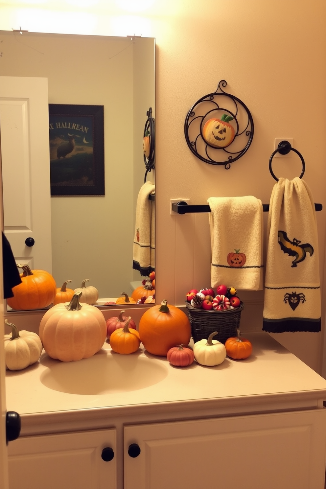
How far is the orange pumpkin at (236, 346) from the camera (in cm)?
147.0
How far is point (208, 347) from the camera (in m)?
1.41
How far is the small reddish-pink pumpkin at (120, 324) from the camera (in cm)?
157.9
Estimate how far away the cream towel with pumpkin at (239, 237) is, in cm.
159.6
